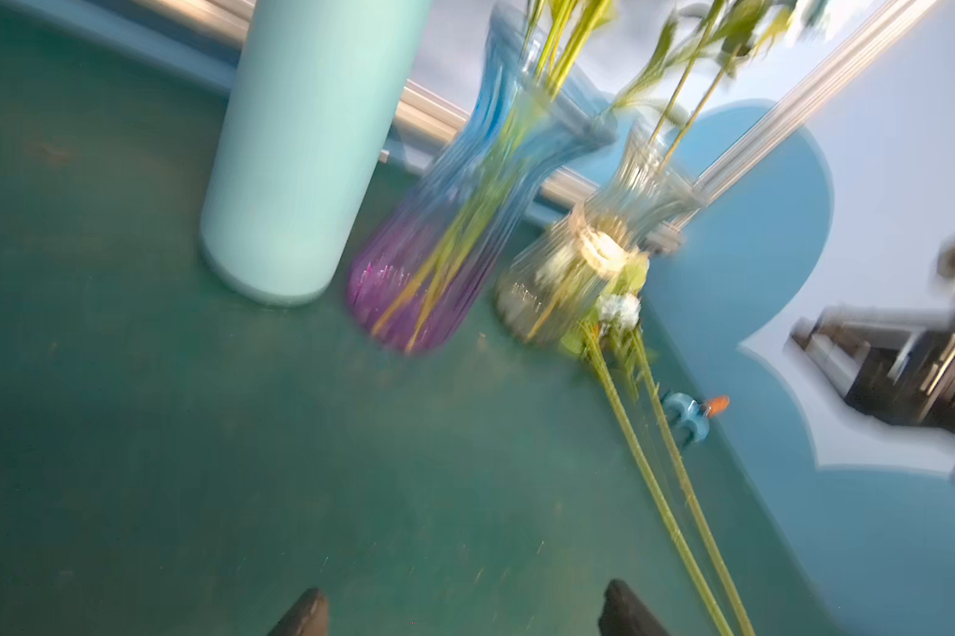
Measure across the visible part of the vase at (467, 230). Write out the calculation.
Physical size ~ 19.6 cm
Opposite edges: (401, 349), (544, 92)
Size in the image = sqrt((544 - 401)**2 + (349 - 92)**2) = 294 px
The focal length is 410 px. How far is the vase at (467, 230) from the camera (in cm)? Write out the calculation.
Distance from the camera = focal length * physical size / size in the image = 410 * 19.6 / 294 = 27.3 cm
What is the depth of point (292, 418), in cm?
27.3
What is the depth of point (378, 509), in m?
0.276
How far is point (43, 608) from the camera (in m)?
0.173
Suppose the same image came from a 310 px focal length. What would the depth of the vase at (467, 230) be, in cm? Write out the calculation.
Distance from the camera = focal length * physical size / size in the image = 310 * 19.6 / 294 = 20.7 cm
